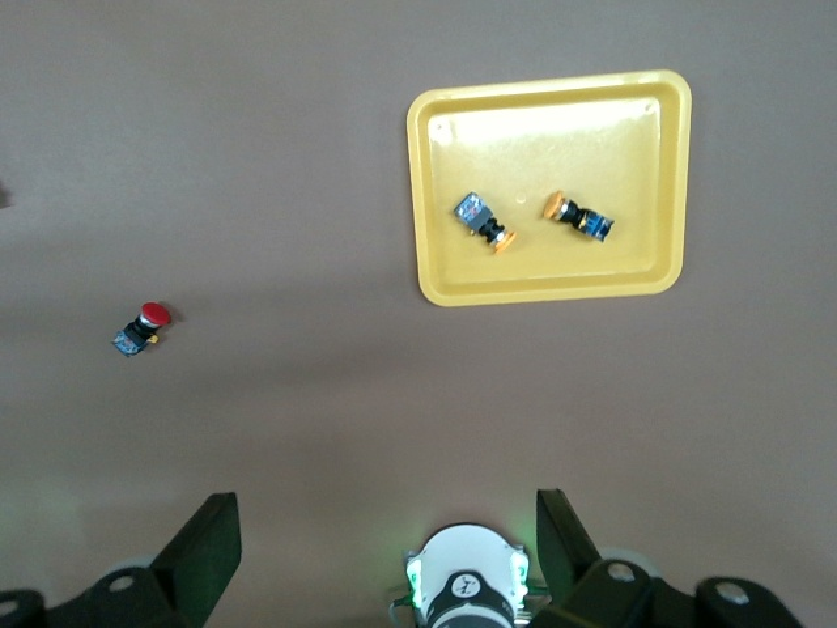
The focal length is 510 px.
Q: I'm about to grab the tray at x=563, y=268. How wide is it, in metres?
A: 0.334 metres
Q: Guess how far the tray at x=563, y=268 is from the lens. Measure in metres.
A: 0.663 metres
